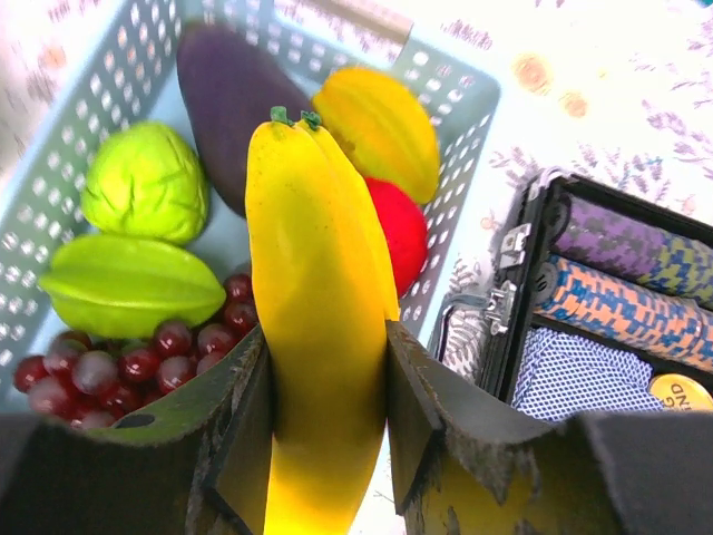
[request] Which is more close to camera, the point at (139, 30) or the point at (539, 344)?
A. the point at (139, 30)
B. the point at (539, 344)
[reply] A.
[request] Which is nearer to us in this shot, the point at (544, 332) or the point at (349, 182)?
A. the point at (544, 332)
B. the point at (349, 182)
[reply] B.
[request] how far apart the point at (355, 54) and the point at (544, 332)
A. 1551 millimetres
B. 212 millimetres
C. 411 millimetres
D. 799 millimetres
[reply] B.
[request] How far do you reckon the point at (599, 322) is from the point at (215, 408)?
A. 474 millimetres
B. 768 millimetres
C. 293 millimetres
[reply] C.
